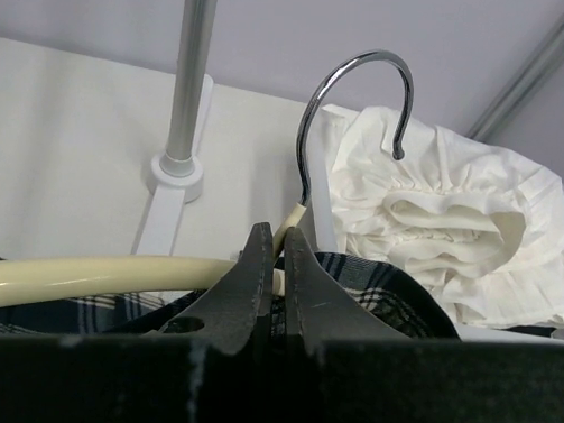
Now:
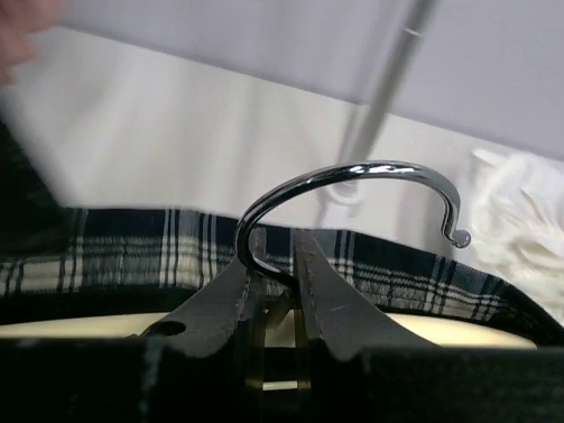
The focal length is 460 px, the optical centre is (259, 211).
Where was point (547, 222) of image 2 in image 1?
[413, 178]
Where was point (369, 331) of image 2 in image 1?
on the gripper
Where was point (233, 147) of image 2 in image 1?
[22, 130]
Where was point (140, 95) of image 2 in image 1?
out of view
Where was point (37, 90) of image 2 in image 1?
out of view
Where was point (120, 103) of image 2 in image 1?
out of view
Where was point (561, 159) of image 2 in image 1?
hidden
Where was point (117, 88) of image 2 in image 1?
out of view
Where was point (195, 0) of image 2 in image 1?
out of view
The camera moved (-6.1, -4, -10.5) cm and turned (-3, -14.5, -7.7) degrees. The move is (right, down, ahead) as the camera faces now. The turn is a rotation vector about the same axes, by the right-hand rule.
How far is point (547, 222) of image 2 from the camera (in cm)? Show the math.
Match in image 1: (413, 178)
Lens distortion: too large to triangulate
Estimated depth ≈ 48.6 cm
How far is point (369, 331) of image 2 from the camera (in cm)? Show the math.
Match in image 1: it moves with the camera, so can't triangulate
Estimated depth ≈ 7.3 cm
